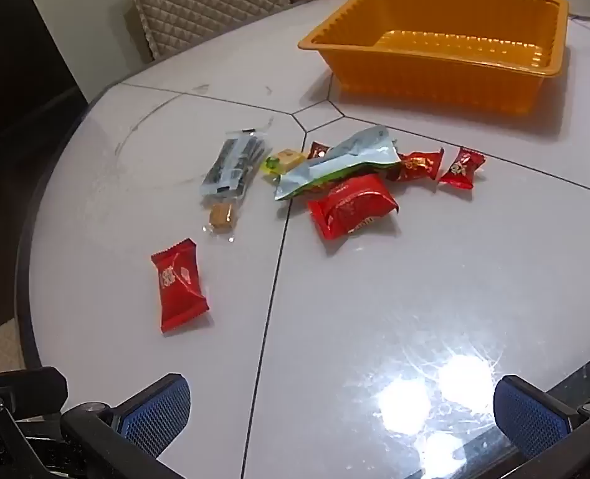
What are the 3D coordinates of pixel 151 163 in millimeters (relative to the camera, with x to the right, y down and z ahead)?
(-169, -89, 522)

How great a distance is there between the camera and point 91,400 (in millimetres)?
333

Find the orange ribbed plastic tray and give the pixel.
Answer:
(443, 46)

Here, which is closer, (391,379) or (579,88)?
(391,379)

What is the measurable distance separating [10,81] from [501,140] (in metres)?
3.12

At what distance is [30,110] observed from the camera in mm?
2727

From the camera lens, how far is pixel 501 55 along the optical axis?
499mm

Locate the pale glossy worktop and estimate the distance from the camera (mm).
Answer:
(468, 273), 320 mm

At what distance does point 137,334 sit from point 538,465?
1.146 ft

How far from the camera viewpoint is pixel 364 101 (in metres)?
0.49

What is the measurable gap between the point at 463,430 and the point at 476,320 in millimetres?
78

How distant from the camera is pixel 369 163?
0.38 m

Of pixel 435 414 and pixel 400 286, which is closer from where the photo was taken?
pixel 435 414

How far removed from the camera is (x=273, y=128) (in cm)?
50.1

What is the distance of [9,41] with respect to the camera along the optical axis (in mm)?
2321

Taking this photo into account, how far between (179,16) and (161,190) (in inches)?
37.47

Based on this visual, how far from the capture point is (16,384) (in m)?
0.16

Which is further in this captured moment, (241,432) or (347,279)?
(347,279)

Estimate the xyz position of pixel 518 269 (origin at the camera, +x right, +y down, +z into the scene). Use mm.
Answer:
(161, 20, 310)
